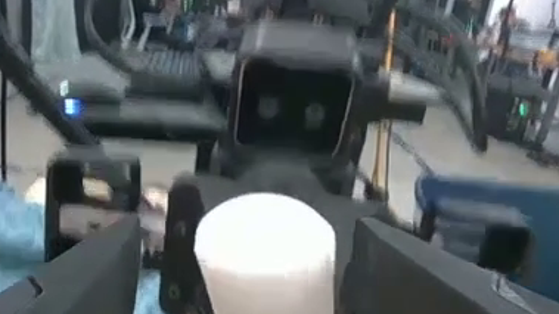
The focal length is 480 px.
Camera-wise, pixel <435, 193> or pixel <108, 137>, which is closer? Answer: Pixel <435, 193> is closest.
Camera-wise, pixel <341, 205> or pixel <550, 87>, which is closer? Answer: Pixel <341, 205> is closest.
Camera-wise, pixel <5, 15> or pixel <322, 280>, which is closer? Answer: Pixel <322, 280> is closest.
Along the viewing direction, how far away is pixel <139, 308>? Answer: Somewhere near 35.7 cm.
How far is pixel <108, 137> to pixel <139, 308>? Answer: Looks like 50.1 cm.
